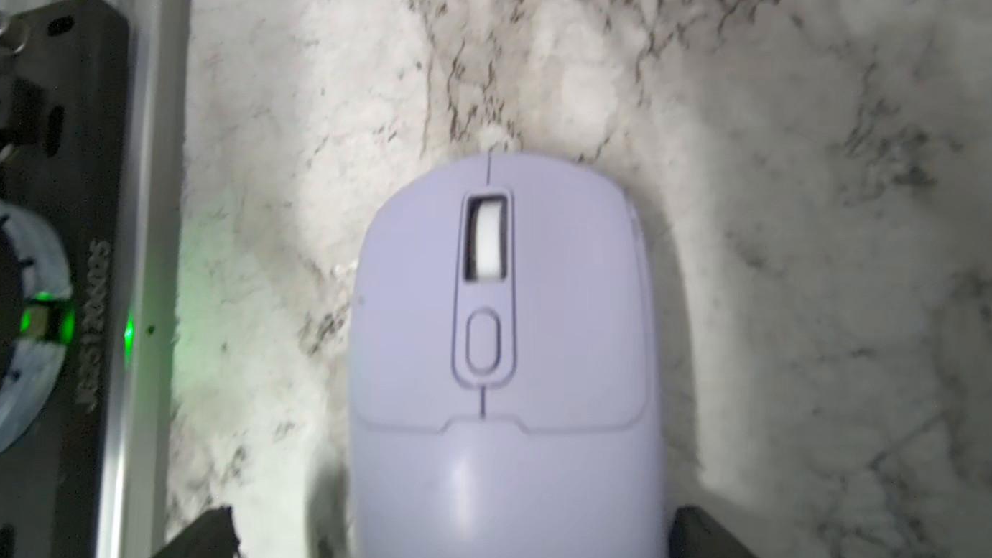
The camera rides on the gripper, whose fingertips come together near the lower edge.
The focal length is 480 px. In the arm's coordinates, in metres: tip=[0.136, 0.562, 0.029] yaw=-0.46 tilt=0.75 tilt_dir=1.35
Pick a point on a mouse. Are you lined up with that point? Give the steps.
Mouse: at (498, 410)
Where the gripper would land if lowered vertically: (463, 551)
Error right in the image ≈ 0.009 m
Error up in the image ≈ 0.025 m
Image right, in the arm's axes = (cos(yaw), sin(yaw)) = (cos(-0.46), sin(-0.46)) = (0.896, -0.444)
Image up, in the arm's axes = (-sin(yaw), cos(yaw)) = (0.444, 0.896)
Move = error right × image right + error up × image up = 0.009 × (0.896, -0.444) + 0.025 × (0.444, 0.896) = (0.019, 0.018) m
Target = tip + move = (0.136, 0.562) + (0.019, 0.018) = (0.155, 0.580) m
Distance to move = √(0.019² + 0.018²) = 0.026 m
Lined up (within 0.02 m)? 0.026 ≥ 0.02, so no
